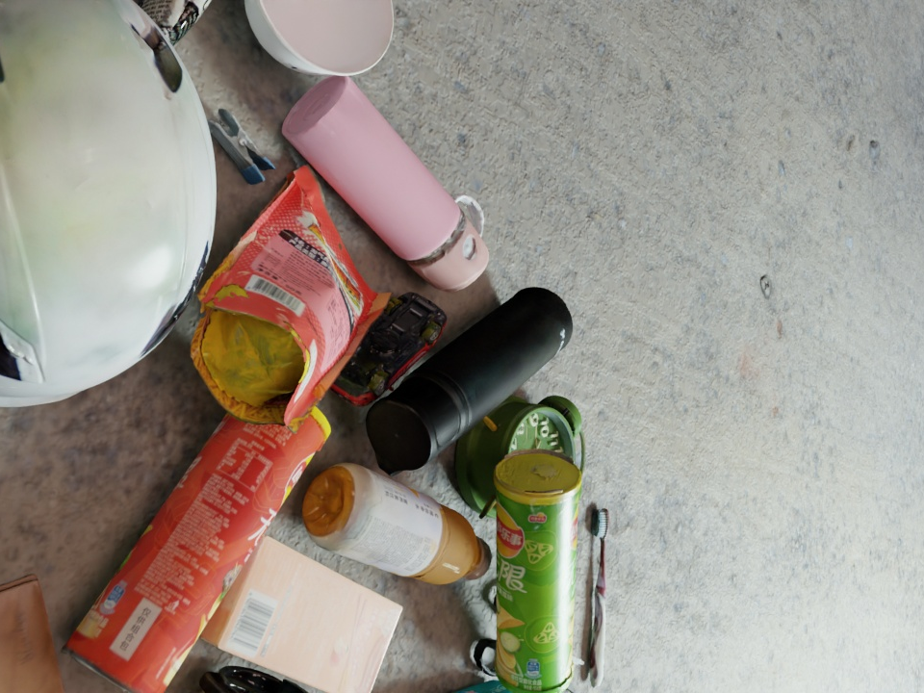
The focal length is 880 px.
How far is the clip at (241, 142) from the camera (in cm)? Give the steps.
Opposite edges: (210, 119), (263, 182)
Physical span across the line of sight ≈ 5.8 cm
Apparent span = √((263 − 210)² + (182 − 119)²) = 82 px
Distance = focal length × physical span / apparent span = 880 × 5.8 / 82 = 62.2 cm
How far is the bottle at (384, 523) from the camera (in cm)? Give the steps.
Opposite edges: (305, 492), (489, 565)
Physical span across the line of sight ≈ 15.9 cm
Apparent span = √((489 − 305)² + (565 − 492)²) = 198 px
Distance = focal length × physical span / apparent span = 880 × 15.9 / 198 = 70.7 cm
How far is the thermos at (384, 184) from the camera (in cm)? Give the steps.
Opposite edges: (301, 97), (483, 273)
Physical span across the line of sight ≈ 20.3 cm
Apparent span = √((483 − 301)² + (273 − 97)²) = 253 px
Distance = focal length × physical span / apparent span = 880 × 20.3 / 253 = 70.6 cm
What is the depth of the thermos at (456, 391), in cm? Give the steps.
Opposite edges: (375, 456), (564, 301)
Physical span across the line of sight ≈ 20.6 cm
Apparent span = √((564 − 375)² + (456 − 301)²) = 244 px
Distance = focal length × physical span / apparent span = 880 × 20.6 / 244 = 74.3 cm
